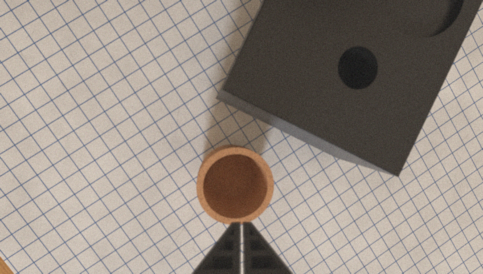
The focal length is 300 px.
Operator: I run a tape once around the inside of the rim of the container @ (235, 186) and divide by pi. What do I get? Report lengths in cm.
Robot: 3.5
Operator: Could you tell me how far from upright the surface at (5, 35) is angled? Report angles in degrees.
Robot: 90
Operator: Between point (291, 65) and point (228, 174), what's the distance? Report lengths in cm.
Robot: 9.1
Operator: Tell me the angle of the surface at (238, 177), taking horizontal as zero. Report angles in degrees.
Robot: 0
